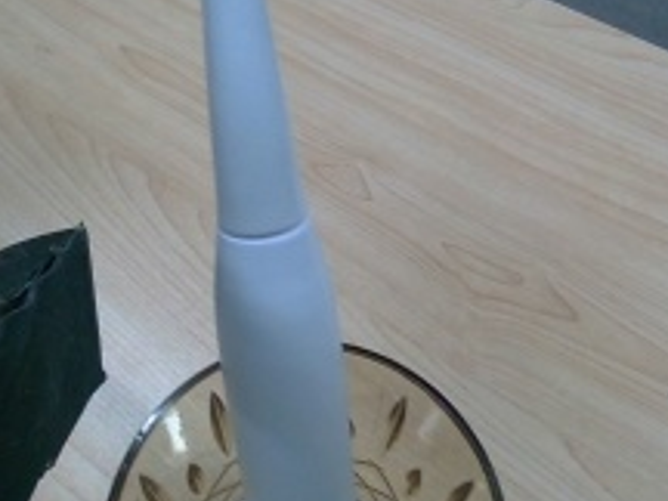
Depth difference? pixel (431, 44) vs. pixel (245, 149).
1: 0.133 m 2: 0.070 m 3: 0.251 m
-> 3
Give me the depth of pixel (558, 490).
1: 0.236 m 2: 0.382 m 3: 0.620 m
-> 1
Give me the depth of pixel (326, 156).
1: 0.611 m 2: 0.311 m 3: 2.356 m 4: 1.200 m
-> 2
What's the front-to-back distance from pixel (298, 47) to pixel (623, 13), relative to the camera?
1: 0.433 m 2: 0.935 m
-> 2
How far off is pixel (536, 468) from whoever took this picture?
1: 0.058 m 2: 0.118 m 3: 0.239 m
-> 3
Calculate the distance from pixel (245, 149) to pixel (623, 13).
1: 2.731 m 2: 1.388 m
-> 2
